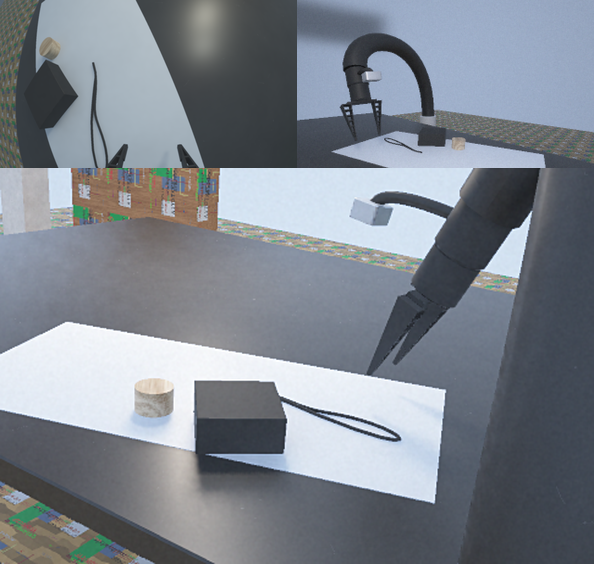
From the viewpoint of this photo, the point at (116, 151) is 190 mm away.
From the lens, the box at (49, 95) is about 176 mm away.
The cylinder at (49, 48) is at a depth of 205 mm.
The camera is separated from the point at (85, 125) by 201 mm.
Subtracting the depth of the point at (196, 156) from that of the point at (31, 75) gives 57 mm.
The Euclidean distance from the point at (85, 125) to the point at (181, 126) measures 154 mm.
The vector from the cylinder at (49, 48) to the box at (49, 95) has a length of 96 mm.
